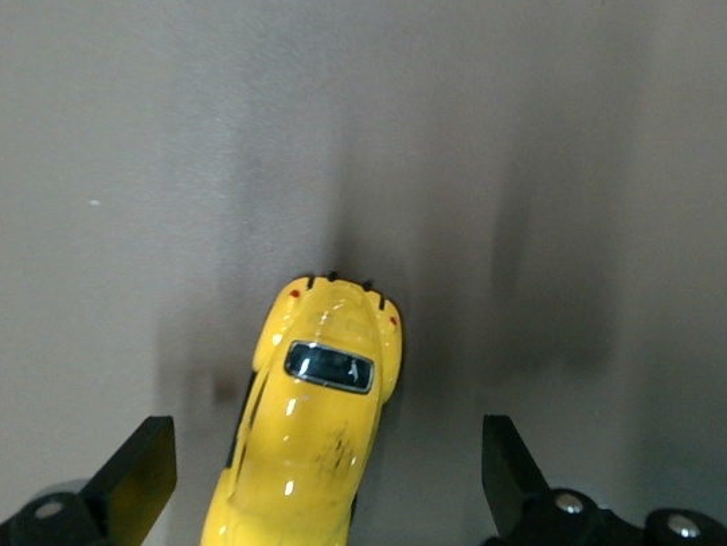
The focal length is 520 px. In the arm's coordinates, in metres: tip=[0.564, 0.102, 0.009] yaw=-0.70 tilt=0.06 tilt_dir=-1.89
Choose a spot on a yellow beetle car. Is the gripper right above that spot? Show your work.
Yellow beetle car: at (311, 432)
Spot straight below the gripper: (330, 426)
Error right in the image ≈ -0.003 m
Error up in the image ≈ 0.012 m
Image right, in the arm's axes = (cos(yaw), sin(yaw)) = (cos(-0.70), sin(-0.70)) = (0.765, -0.644)
Image up, in the arm's axes = (-sin(yaw), cos(yaw)) = (0.644, 0.765)
Move = error right × image right + error up × image up = -0.003 × (0.765, -0.644) + 0.012 × (0.644, 0.765) = (0.005, 0.011) m
Target = tip + move = (0.564, 0.102) + (0.005, 0.011) = (0.569, 0.113) m
Length of the move = √(0.005² + 0.011²) = 0.012 m
Lined up (within 0.02 m)? 0.012 < 0.02, so yes
